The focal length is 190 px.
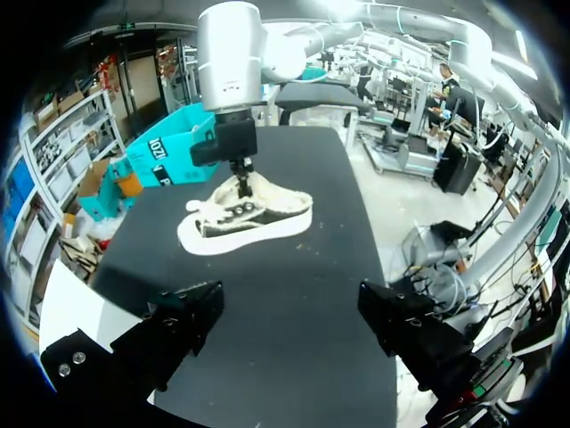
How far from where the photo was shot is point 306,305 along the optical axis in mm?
273

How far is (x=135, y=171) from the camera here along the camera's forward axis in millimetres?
441

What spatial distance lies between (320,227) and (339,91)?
1.761 metres

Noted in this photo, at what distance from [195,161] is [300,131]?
0.552 m

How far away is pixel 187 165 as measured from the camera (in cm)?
44.2

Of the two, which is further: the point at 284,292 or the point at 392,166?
the point at 392,166

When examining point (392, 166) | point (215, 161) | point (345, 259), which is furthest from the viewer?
point (392, 166)

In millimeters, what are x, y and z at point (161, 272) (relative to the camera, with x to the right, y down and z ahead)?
(-258, 107, 305)

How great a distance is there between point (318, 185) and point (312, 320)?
0.319 meters

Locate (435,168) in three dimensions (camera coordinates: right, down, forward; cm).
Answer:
(164.4, -56.9, 161.6)

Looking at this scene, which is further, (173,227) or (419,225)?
(419,225)

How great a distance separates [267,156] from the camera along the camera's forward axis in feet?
1.868

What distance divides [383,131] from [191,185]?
2.975 meters

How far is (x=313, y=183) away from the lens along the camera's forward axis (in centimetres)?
47.3

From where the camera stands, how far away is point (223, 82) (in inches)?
7.84

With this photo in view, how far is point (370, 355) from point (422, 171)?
2087 mm

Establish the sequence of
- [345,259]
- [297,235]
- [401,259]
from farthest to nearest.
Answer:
[401,259]
[297,235]
[345,259]

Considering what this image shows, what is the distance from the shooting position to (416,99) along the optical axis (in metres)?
1.425

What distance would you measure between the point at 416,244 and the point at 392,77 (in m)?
3.394

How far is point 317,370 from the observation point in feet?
0.664

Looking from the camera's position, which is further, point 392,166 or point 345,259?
point 392,166

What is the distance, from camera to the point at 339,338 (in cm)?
23.4

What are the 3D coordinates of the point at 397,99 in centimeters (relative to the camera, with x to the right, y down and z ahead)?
(208.9, -232.3, 266.8)
